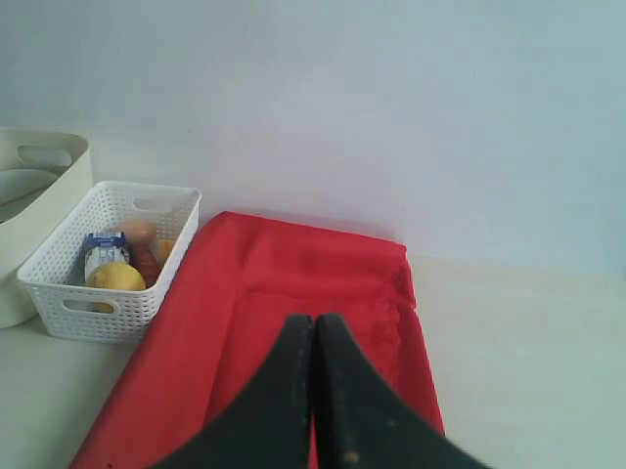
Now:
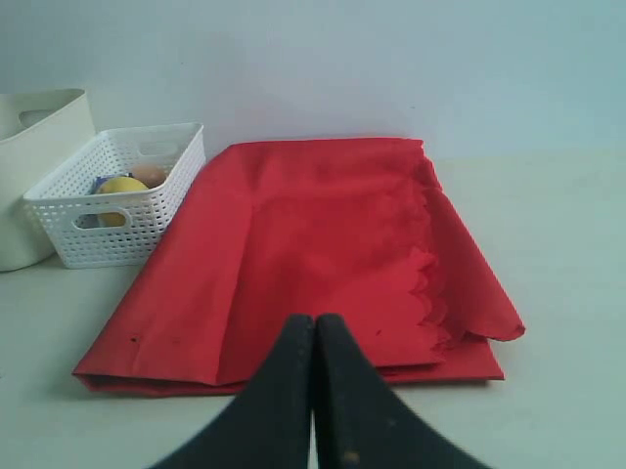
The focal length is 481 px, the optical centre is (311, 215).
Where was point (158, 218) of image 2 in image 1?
[146, 312]
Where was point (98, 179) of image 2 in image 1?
[90, 236]
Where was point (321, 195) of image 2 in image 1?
[303, 291]
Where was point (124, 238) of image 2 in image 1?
[110, 323]
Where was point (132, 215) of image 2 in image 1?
[121, 307]
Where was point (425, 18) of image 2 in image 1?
[430, 140]
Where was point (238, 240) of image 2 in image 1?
[218, 339]
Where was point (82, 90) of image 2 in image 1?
[86, 141]
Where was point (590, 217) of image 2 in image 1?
[542, 366]
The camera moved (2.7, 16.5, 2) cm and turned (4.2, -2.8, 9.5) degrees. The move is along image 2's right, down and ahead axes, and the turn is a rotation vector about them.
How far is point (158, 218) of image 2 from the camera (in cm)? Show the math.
In image 1: (146, 312)
Lens distortion: small
With the camera's turn undone = (146, 312) rotated by (-4.2, 2.8, -9.5) degrees = (190, 372)
Parallax in y = 372 - 218 = 154 px
Pixels from centre = 372 - 215 = 157 px
Depth = (focal length × move down - pixels from centre × move ahead) / parallax = (481 × 16.5 - 157 × 2) / 154 = (7936.5 - 314) / 154 = 7622.5 / 154 = 49.5 cm
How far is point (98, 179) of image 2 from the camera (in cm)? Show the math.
In image 1: (90, 236)
Lens distortion: small
With the camera's turn undone = (90, 236) rotated by (-4.2, 2.8, -9.5) degrees = (125, 304)
Parallax in y = 304 - 179 = 125 px
Pixels from centre = 304 - 215 = 89 px
Depth = (focal length × move down - pixels from centre × move ahead) / parallax = (481 × 16.5 - 89 × 2) / 125 = (7936.5 - 178) / 125 = 7758.5 / 125 = 62.1 cm
